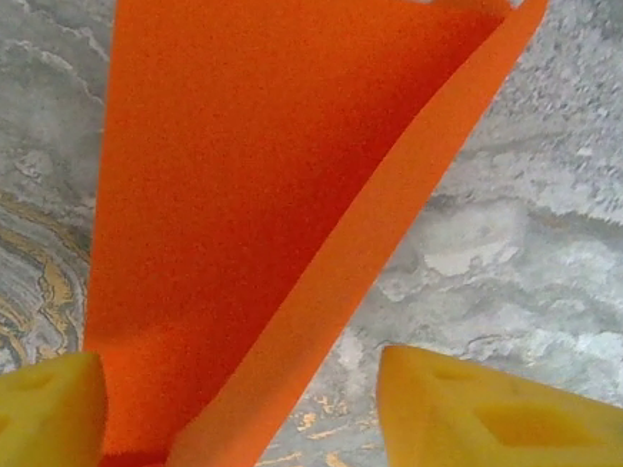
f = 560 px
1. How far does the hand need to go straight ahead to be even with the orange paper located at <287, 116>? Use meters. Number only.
0.035
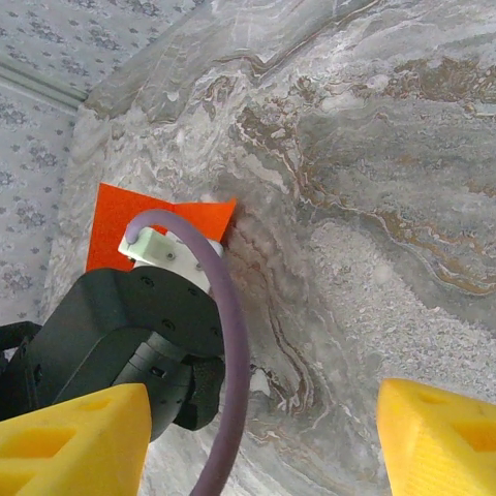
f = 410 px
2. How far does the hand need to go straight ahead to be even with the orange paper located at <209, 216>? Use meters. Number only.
0.283
